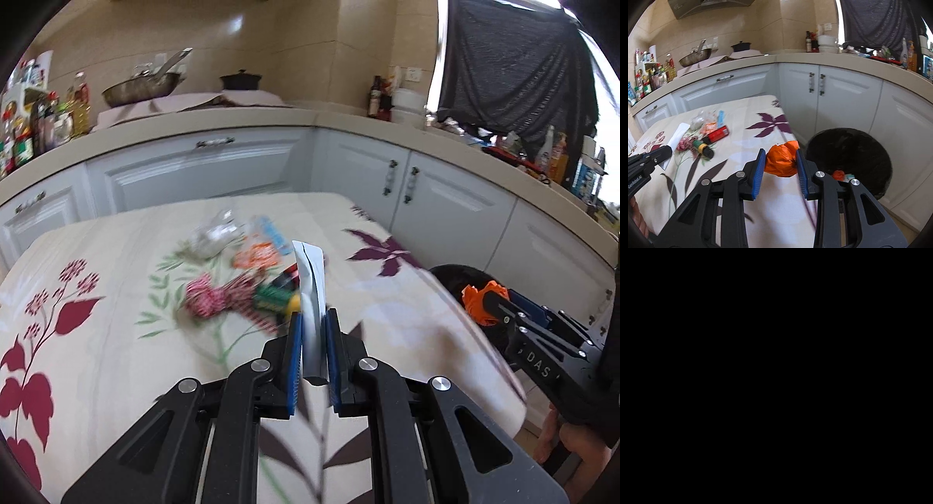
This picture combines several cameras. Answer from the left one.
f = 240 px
1. Let me check the distance from the white paper strip at (310, 294) to the surface at (234, 164). Answer in mm.
698 millimetres
2. Which lies at a shorter distance from the camera: the white paper strip at (310, 294) or the surface at (378, 97)?
the white paper strip at (310, 294)
3. From where this photo was taken, how far away is the surface at (433, 126) in mm?
942 millimetres
4. What depth does the camera see the surface at (132, 393) at in mm?
125 millimetres
5. If you measured straight from the surface at (235, 385) to the surface at (132, 393) with a ruler, what would you get in mm?
149 millimetres
6. If I'm looking through this camera, how far away is the surface at (235, 385) in mm?
64 millimetres
7. Does the surface at (237, 250) fall at a range of less than 500 millimetres from the camera?
yes
